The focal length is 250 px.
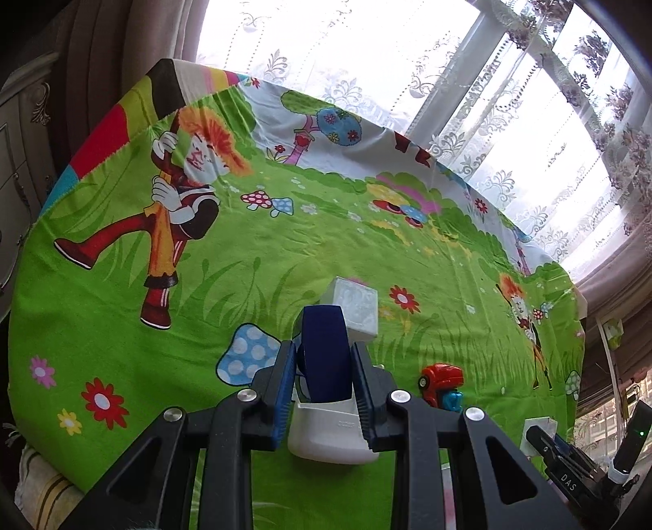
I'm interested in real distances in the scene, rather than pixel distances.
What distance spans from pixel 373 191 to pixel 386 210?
0.045m

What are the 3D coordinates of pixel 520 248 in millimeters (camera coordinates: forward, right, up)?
(516, 535, 90)

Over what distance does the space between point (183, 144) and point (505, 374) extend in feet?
1.604

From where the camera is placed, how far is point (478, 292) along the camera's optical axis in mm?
343

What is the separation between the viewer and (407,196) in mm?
432

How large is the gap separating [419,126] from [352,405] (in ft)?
2.008

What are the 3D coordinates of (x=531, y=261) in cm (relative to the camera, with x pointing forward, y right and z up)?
(48.2, 54.7, 5.4)

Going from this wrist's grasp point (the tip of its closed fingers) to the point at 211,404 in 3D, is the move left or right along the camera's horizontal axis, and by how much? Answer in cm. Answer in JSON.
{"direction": "left", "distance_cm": 7.3}

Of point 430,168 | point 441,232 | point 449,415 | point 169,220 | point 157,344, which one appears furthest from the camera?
point 430,168

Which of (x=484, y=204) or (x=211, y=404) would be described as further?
(x=484, y=204)

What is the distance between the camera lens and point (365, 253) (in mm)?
284

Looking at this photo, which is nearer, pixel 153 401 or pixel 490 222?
pixel 153 401

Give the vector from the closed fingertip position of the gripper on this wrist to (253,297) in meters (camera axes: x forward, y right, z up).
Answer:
(0.069, -0.055, 0.022)

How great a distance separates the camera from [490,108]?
0.391 m

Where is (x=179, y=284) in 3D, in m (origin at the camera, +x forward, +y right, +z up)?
(0.181, -0.115, -0.002)

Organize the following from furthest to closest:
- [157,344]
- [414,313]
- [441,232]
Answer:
1. [441,232]
2. [414,313]
3. [157,344]

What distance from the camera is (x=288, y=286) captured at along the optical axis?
21.9 cm

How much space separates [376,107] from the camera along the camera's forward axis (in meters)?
0.477

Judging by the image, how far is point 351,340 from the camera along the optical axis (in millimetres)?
184

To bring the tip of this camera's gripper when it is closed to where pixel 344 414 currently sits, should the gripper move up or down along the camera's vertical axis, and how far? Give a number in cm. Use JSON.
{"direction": "down", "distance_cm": 5.1}

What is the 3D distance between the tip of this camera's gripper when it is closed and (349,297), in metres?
0.069

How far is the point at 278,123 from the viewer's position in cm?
36.4

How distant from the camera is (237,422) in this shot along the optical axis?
0.199 feet

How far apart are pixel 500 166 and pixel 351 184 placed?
1.503 feet

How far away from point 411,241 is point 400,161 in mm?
222

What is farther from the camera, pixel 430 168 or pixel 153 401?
pixel 430 168

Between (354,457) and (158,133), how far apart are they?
0.320 metres
